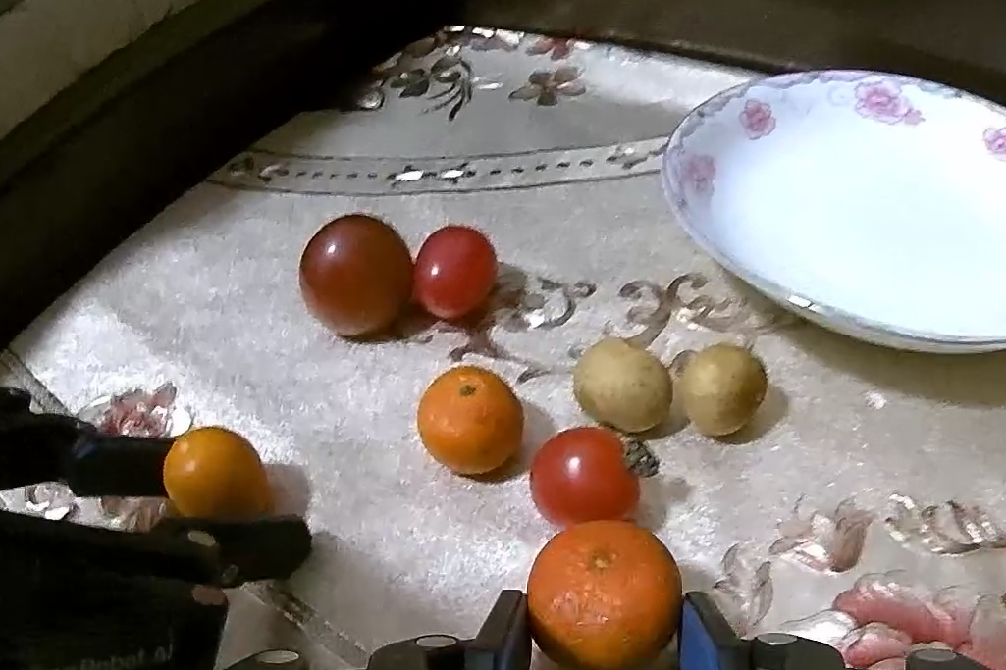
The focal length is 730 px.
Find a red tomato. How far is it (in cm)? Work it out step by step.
Pixel: (581, 479)
Edges: (530, 481), (629, 469)
Apparent size = sqrt((629 - 530)^2 + (481 - 469)^2) = 100 px
Actual size ≈ 2.6 cm
Distance = focal length * actual size / apparent size = 730 * 2.6 / 100 = 19.0 cm
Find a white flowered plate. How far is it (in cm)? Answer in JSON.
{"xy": [908, 213], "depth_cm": 26.6}
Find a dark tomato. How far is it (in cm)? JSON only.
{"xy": [357, 271], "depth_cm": 22.7}
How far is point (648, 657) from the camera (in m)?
0.131
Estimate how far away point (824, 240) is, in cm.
25.6
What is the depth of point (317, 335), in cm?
25.0
